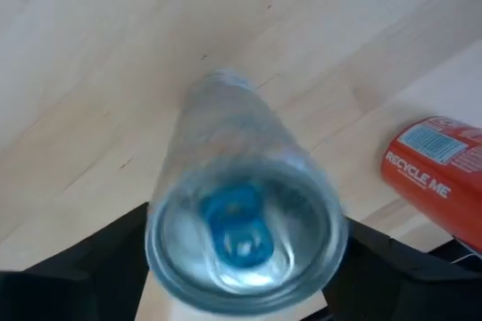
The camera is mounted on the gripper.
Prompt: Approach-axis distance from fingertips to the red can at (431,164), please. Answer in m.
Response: Around 0.077 m to go.

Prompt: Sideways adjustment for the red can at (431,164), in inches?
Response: For the red can at (431,164): 5.5 in right.

